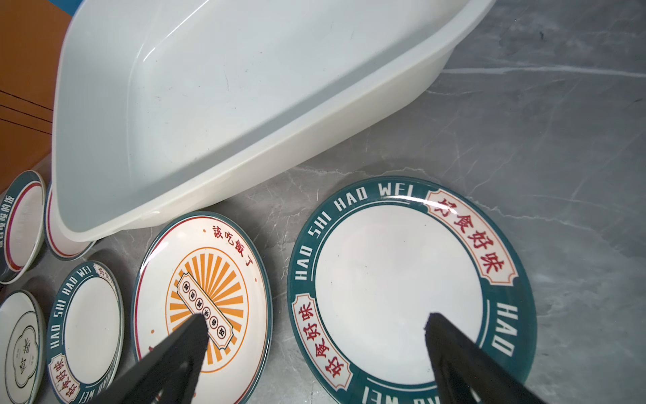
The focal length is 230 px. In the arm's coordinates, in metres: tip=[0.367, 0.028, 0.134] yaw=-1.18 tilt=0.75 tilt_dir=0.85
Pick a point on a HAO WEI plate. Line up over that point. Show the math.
HAO WEI plate: pixel (400, 253)
Going straight down, the gripper lands at: (364, 280)
Error right in the picture ≈ 0.032 m
Error up in the picture ≈ 0.023 m
Picture right, in the arm's axes = (cos(yaw), sin(yaw)) = (cos(-1.18), sin(-1.18)) = (0.381, -0.925)
Picture up, in the arm's axes = (-sin(yaw), cos(yaw)) = (0.925, 0.381)
Move = error right × picture right + error up × picture up = 0.032 × (0.381, -0.925) + 0.023 × (0.925, 0.381) = (0.033, -0.021) m
New position = tip + move = (0.367, 0.028) + (0.033, -0.021) = (0.400, 0.007) m
Length of the move = √(0.033² + (-0.021)²) = 0.039 m
Lined up already (within 0.02 m)? 0.039 ≥ 0.02, so no
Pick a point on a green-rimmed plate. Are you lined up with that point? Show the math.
Green-rimmed plate: pixel (86, 317)
Going straight down, the gripper lands at: (364, 280)
Error right in the picture ≈ -0.424 m
Error up in the picture ≈ -0.070 m
Picture right, in the arm's axes = (cos(yaw), sin(yaw)) = (cos(-1.18), sin(-1.18)) = (0.381, -0.925)
Picture up, in the arm's axes = (-sin(yaw), cos(yaw)) = (0.925, 0.381)
Move = error right × picture right + error up × picture up = -0.424 × (0.381, -0.925) + (-0.070) × (0.925, 0.381) = (-0.226, 0.366) m
New position = tip + move = (0.367, 0.028) + (-0.226, 0.366) = (0.141, 0.394) m
Length of the move = √((-0.226)² + 0.366²) = 0.430 m
Lined up (within 0.02 m)? 0.430 ≥ 0.02, so no
